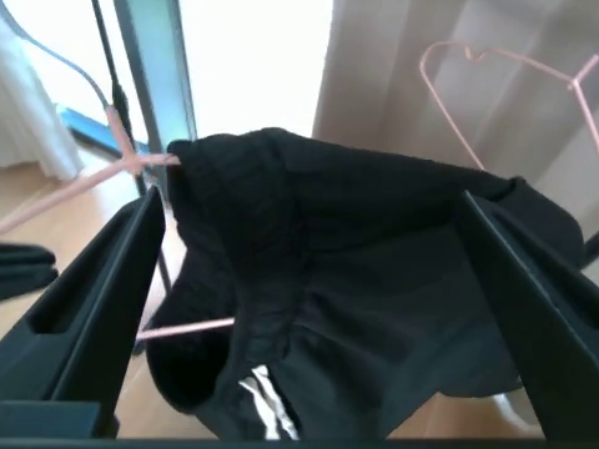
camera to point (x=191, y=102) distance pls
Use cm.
136.6 cm
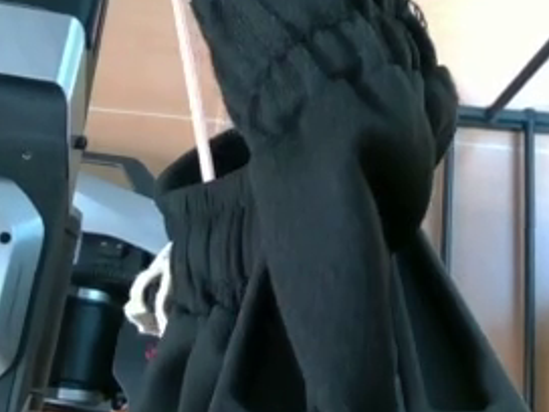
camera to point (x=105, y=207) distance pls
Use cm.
103.0 cm
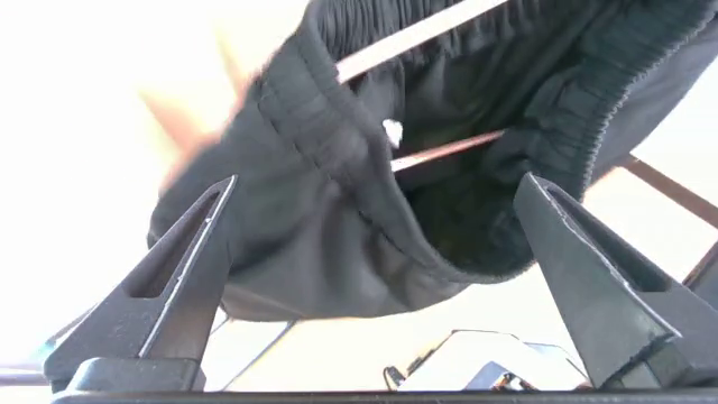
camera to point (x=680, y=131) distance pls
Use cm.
121.4 cm
